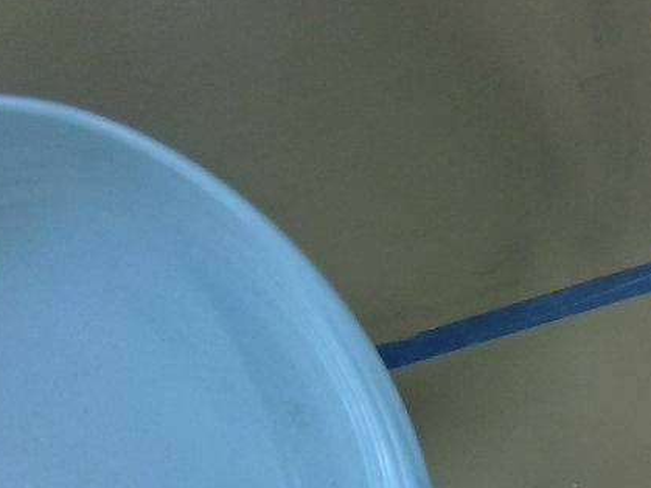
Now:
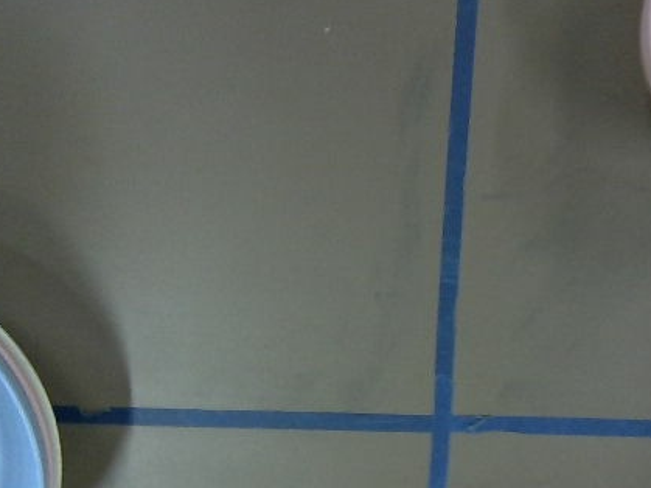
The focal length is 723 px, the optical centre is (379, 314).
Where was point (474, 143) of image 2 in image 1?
out of view
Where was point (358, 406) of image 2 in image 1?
[609, 263]
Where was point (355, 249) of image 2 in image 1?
[526, 29]
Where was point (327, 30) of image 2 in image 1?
out of view
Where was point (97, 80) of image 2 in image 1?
out of view
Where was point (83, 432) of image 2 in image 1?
hidden
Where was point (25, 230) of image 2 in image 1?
hidden
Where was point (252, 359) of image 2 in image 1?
[433, 248]
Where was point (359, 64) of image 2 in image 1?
out of view
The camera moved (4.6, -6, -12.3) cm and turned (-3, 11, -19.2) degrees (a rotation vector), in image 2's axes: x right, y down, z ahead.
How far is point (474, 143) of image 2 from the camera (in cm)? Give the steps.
Same point in image 1: out of view, so can't triangulate
Depth ≈ 35.7 cm
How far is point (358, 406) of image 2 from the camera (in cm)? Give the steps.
Same point in image 1: (609, 263)
Lens distortion: small
With the camera's turn undone = (609, 263) rotated by (3, -11, 19.2) degrees = (476, 281)
Disparity in y = 281 − 406 = -125 px
Pixels from centre = 281 − 314 = -33 px
Depth = (focal length × move down − pixels from centre × move ahead) / disparity = (723 × (-6) − (-33) × (-12.3)) / (-125) = (-4338 − 405.9) / (-125) = -4743.9 / (-125) = 38.0 cm
